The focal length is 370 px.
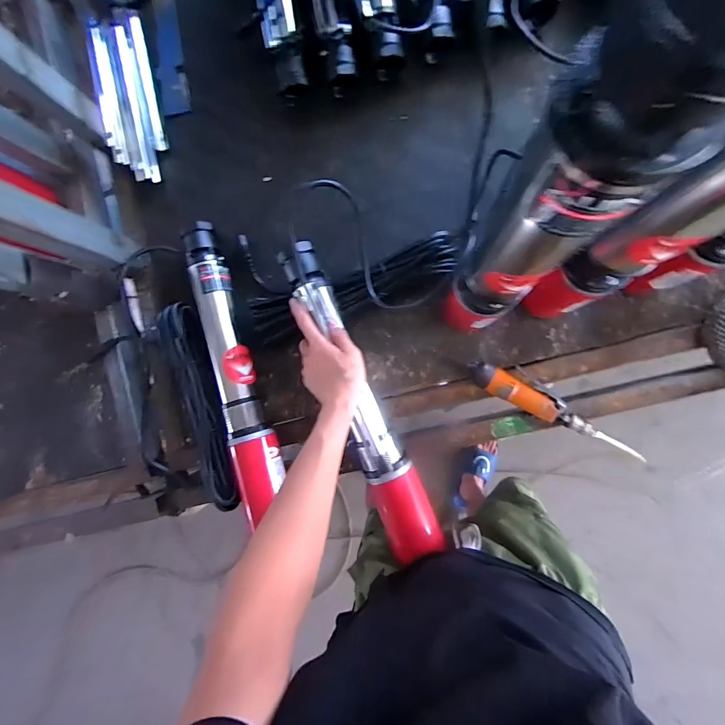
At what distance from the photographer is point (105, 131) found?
0.664 metres

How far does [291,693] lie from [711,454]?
1462 millimetres

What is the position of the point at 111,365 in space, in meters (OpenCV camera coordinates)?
(-0.443, 0.005, 0.659)

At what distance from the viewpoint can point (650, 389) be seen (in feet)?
1.850

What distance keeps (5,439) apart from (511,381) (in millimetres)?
941

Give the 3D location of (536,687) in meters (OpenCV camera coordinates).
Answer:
(0.135, 0.253, 0.290)

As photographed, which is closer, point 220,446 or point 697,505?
point 220,446

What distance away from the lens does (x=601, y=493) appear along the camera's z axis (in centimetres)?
145.2

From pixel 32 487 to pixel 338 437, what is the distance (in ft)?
2.065

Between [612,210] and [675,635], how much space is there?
1821 mm

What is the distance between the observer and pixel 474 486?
1257 millimetres

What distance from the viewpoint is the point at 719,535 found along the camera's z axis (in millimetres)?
1213

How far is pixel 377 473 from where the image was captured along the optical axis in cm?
55.1

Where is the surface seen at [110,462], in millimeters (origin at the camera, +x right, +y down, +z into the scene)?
(-448, 177, 662)

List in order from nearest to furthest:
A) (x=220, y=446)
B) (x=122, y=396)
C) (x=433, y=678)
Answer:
(x=433, y=678) < (x=220, y=446) < (x=122, y=396)

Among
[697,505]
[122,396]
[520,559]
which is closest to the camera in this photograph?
[520,559]

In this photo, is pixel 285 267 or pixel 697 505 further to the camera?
pixel 697 505

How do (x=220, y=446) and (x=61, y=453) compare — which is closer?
(x=220, y=446)

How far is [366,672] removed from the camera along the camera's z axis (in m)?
0.316

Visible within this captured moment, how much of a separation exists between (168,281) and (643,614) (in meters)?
1.904

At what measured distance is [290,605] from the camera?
33.9 centimetres

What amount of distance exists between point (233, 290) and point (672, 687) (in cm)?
193.6

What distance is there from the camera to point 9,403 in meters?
0.720
